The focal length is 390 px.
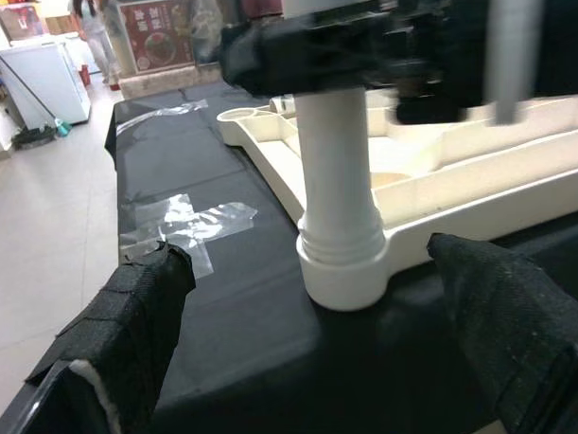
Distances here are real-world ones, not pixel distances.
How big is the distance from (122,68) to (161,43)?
144 mm

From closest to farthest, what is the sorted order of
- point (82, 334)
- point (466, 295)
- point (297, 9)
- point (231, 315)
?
point (82, 334) < point (466, 295) < point (297, 9) < point (231, 315)

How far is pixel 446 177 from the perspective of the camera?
0.955 ft

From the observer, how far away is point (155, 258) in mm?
88

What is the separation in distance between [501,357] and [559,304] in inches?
0.61

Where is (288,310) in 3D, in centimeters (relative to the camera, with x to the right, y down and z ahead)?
(-0.1, 6.1, 25.2)

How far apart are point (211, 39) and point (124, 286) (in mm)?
1289

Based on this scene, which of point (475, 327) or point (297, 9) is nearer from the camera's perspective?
point (475, 327)

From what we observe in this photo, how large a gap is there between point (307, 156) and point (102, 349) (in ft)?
0.52

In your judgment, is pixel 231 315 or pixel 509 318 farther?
pixel 231 315

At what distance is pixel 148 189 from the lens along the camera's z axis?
44.9 centimetres

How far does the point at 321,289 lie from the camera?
243mm

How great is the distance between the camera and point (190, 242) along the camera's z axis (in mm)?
339

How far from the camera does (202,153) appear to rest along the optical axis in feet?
1.73

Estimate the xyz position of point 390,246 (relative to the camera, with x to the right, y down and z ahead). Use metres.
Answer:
(0.064, 0.019, 0.245)

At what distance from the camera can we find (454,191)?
299 millimetres

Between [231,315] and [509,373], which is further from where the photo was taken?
[231,315]

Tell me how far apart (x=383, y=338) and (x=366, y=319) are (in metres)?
0.01

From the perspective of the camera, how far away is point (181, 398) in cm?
21.0

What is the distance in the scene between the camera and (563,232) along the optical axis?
28.0 cm

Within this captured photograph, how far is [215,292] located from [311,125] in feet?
0.48

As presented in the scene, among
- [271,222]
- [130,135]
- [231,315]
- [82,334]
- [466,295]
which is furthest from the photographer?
[130,135]

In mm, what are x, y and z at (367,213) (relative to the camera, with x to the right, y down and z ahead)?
(45, -2, 222)
